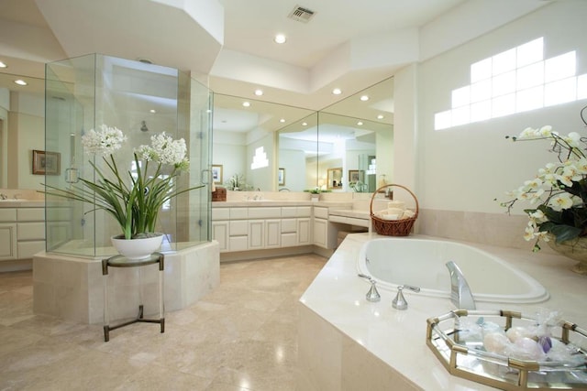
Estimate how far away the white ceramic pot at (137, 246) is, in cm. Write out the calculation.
Edges: (111, 242), (162, 240)
Real size ≈ 32.9 cm
Size in the image = √((162 − 111)² + (242 − 240)²) = 51 px
Focal length ≈ 260 px
Distance = focal length × real size ÷ size in the image = 260 × 32.9 ÷ 51 = 167.7 cm
